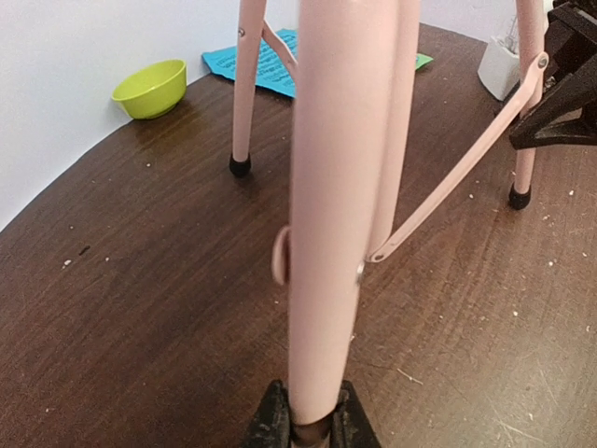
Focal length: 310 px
Q1. From this vantage point, how far off is the spot at pixel (442, 371)?
A1. Roughly 0.168 meters.

Q2. From this vantage point, how far off is the spot at pixel (470, 279)?
A2. Roughly 0.202 meters.

Q3. From this vantage point, how far off is the spot at pixel (218, 233)?
A3. Roughly 0.248 meters.

